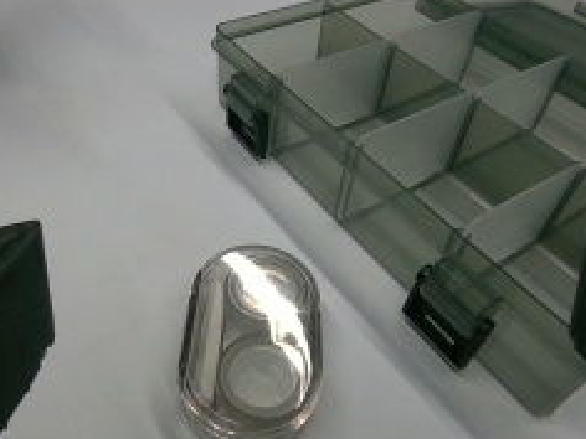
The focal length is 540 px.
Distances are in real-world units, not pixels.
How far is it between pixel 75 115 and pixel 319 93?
0.386 feet

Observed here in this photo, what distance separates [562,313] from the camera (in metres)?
0.199

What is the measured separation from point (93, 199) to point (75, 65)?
107 mm

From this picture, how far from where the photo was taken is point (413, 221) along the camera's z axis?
0.588ft

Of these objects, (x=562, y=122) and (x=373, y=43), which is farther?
(x=562, y=122)

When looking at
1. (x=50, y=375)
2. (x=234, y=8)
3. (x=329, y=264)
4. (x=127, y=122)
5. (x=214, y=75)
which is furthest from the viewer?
(x=234, y=8)

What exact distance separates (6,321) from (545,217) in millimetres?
191

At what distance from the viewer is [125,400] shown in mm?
162

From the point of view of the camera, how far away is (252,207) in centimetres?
22.4

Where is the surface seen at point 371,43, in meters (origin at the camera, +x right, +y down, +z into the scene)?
(0.036, -0.083, 0.253)

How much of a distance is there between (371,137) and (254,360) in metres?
0.088

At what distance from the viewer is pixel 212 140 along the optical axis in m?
0.252

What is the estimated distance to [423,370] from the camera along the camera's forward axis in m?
0.180

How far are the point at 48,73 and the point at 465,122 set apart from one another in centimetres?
21.1

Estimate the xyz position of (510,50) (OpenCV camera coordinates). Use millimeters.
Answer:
(108, -84, 271)

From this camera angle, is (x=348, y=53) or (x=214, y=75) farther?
(x=214, y=75)

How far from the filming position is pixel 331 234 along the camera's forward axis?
8.56 inches

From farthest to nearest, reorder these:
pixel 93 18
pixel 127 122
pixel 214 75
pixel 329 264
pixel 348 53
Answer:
pixel 93 18 → pixel 214 75 → pixel 127 122 → pixel 348 53 → pixel 329 264

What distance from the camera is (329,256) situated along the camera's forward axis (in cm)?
20.9

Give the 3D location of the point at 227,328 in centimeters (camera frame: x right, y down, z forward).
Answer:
(-2.0, 3.3, 16.3)

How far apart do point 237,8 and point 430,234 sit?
23.9 centimetres

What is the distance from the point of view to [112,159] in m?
0.236

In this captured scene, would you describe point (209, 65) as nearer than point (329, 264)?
No
